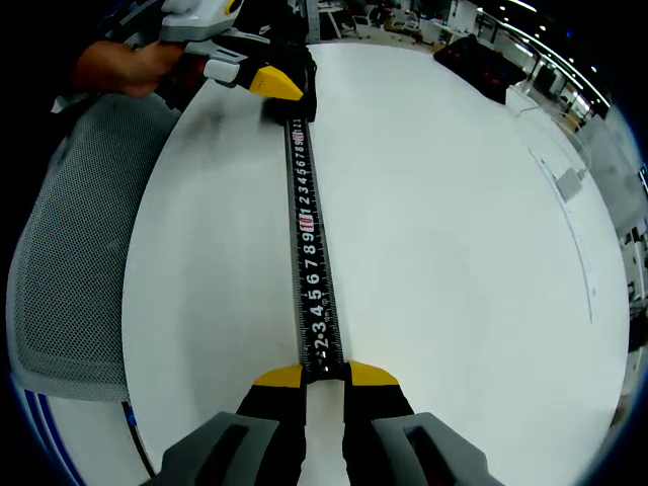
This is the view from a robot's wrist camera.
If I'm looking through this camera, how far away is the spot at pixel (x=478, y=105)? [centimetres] 22.4 cm
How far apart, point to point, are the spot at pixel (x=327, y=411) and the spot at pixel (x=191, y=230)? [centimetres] 17.8 cm
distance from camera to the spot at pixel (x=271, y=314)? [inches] 5.4 in
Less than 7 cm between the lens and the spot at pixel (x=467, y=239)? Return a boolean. False
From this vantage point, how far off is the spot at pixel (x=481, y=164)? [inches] 7.0 in
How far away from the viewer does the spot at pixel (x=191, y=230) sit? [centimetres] 16.1 cm
